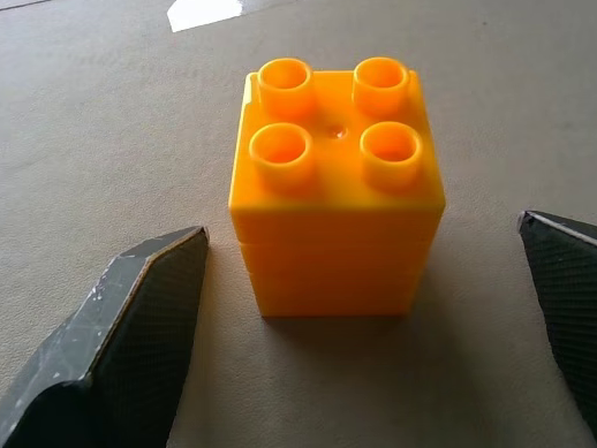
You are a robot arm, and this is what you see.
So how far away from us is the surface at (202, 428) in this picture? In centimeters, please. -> I'd say 8.4cm.
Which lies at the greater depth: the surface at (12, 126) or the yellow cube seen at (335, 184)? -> The surface at (12, 126) is further.
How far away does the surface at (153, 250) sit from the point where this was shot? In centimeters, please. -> Looks like 8.1cm.
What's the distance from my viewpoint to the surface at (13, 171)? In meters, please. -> Approximately 0.126m.
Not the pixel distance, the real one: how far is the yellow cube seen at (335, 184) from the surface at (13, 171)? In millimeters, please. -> Just about 101mm.
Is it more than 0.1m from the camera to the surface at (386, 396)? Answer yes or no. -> no
